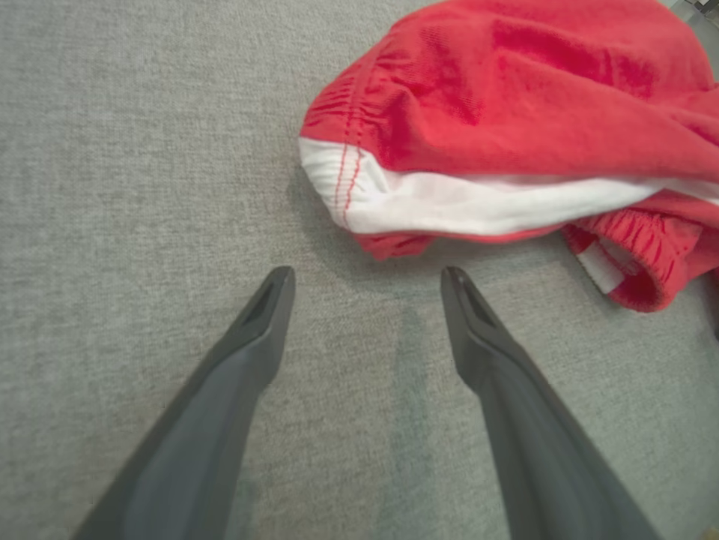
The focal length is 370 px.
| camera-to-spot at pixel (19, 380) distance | 8 cm |
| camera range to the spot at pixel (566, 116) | 11 cm |
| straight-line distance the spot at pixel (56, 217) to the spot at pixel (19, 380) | 4 cm |
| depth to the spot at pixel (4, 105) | 10 cm |
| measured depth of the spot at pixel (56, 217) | 9 cm |
